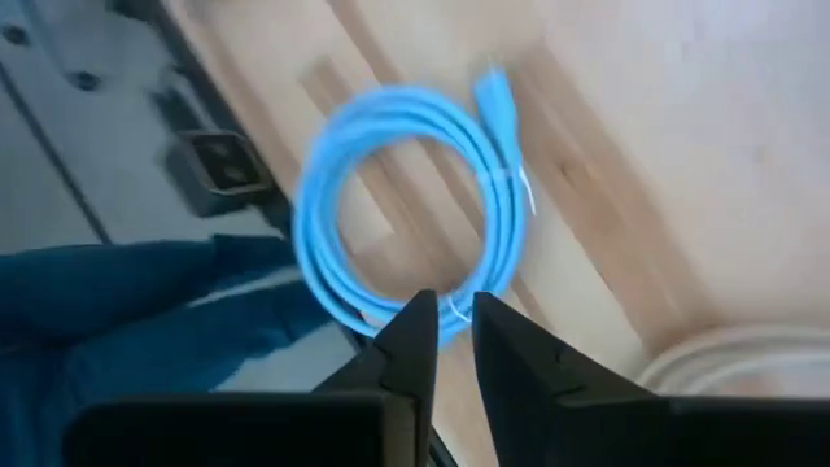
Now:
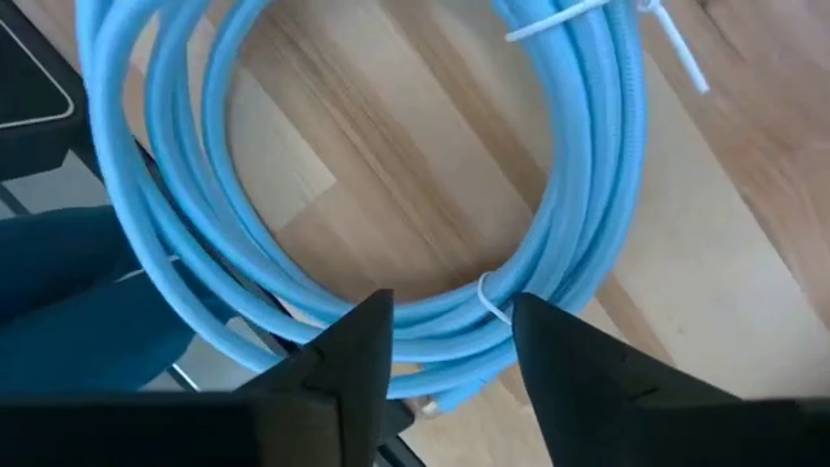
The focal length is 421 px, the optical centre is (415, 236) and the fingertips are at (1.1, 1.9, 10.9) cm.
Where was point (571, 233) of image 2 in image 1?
[499, 257]
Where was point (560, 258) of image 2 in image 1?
[492, 269]
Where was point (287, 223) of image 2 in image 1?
[361, 253]
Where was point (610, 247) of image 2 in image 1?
[513, 263]
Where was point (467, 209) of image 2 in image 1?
[456, 250]
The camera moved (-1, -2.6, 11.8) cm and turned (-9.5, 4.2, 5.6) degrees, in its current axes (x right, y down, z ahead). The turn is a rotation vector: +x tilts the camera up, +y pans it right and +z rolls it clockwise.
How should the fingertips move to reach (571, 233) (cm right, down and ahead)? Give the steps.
Same point in image 1: (499, 257)
Lens distortion: small
Without the rotation = (499, 257) rotated by (9.5, -4.2, -5.6) degrees = (466, 180)
Shift in x = 466 - 571 = -105 px
Pixels from centre = 466 - 415 = 51 px
Depth = (focal length · move right - pixels from centre · move ahead) / shift = (421 · (-1) - 51 · 11.8) / (-105) = (-421 - 601.8) / (-105) = -1022.8 / (-105) = 9.7 cm
Right of the camera = (x - centre x) · depth / focal length = (571 - 415) · 9.7 / 421 = 3.6 cm
Down from the camera = (y - centre y) · depth / focal length = (233 - 236) · 9.7 / 421 = -0.1 cm
Offset = (right, down, depth) - fingertips = (3.6, -0.1, 9.7) - (1.1, 1.9, 10.9) = (2.5, -2.0, -1.2) cm
Between the fingers? no
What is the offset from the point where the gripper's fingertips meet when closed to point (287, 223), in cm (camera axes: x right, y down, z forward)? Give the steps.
Same point in image 1: (361, 253)
Lens distortion: small
Without the rotation = (361, 253) rotated by (9.5, -4.2, -5.6) degrees = (327, 190)
Shift in x = 327 - 287 = 40 px
Pixels from centre = 327 - 415 = -88 px
Depth = (focal length · move right - pixels from centre · move ahead) / shift = (421 · (-1) - (-88) · 11.8) / 40 = (-421 - (-1038.4)) / 40 = 617.4 / 40 = 15.4 cm
Right of the camera = (x - centre x) · depth / focal length = (287 - 415) · 15.4 / 421 = -4.7 cm
Down from the camera = (y - centre y) · depth / focal length = (223 - 236) · 15.4 / 421 = -0.5 cm
Offset = (right, down, depth) - fingertips = (-4.7, -0.5, 15.4) - (1.1, 1.9, 10.9) = (-5.8, -2.4, 4.5) cm
Between the fingers? no
